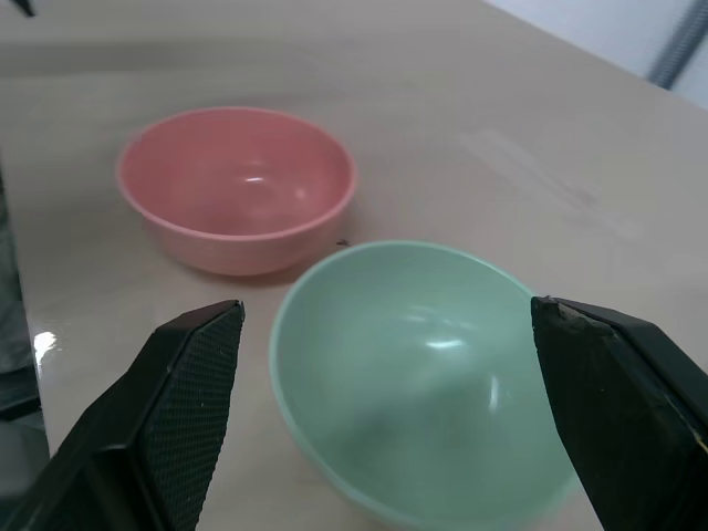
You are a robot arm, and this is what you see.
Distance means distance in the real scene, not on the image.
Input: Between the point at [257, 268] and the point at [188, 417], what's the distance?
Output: About 0.167m
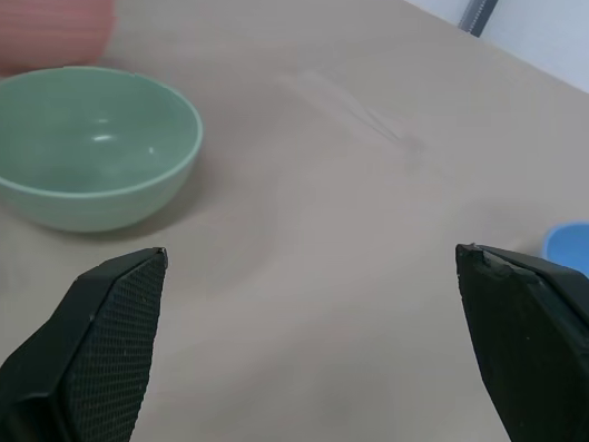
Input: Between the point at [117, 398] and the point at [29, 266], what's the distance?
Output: About 0.207m
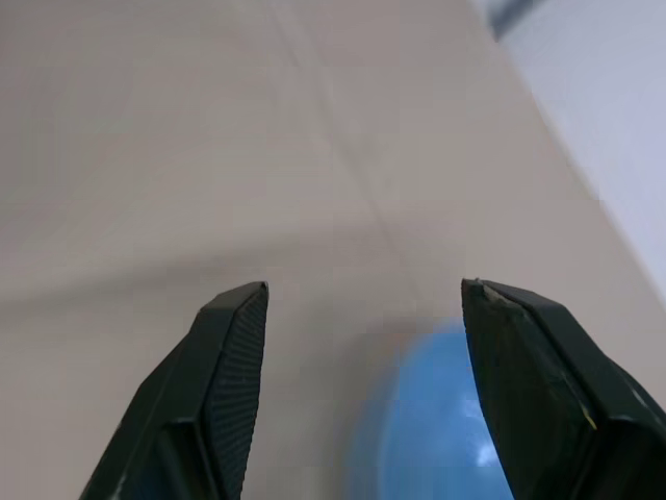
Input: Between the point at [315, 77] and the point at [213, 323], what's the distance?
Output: About 0.274m
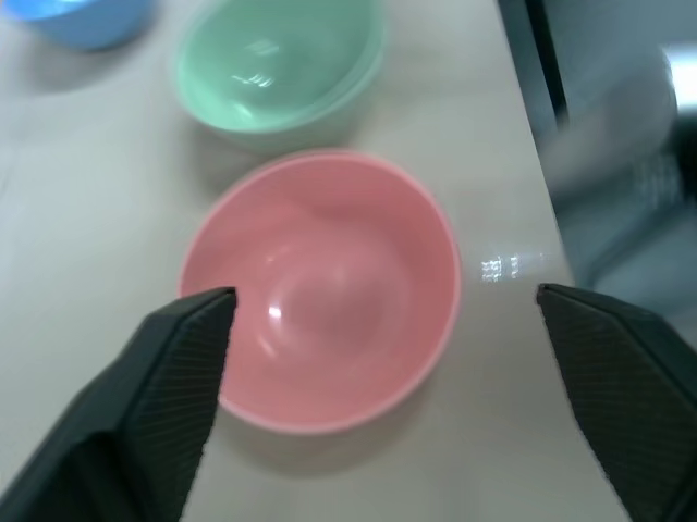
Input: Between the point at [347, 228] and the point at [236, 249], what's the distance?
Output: About 0.064m
